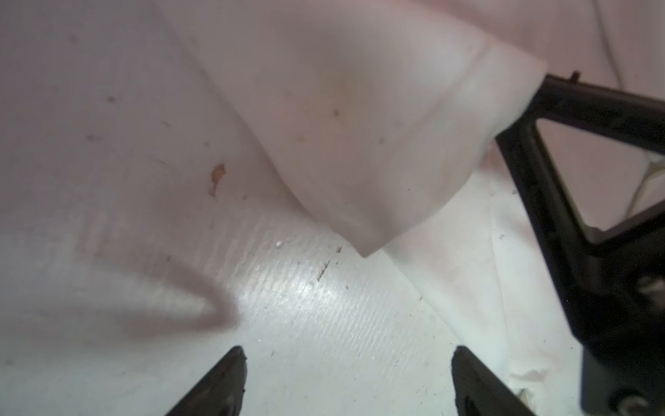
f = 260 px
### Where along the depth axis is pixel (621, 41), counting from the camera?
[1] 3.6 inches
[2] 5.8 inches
[2]

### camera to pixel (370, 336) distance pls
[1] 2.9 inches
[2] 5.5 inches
[2]

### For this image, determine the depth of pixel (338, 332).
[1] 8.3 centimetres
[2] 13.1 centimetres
[2]

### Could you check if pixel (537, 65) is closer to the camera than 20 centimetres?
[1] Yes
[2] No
[1]

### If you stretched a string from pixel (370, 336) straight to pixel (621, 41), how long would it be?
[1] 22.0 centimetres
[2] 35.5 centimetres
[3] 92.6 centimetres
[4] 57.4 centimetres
[1]

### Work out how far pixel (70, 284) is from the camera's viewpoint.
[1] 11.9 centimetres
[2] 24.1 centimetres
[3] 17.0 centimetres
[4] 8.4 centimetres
[4]

